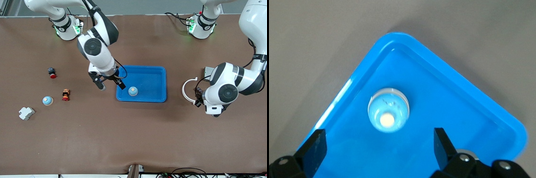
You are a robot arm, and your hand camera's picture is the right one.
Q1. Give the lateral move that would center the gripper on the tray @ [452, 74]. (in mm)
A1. 94 millimeters right or so.

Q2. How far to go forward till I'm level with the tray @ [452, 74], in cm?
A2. Roughly 8.8 centimeters.

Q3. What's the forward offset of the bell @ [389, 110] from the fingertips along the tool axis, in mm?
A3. Roughly 85 millimeters.

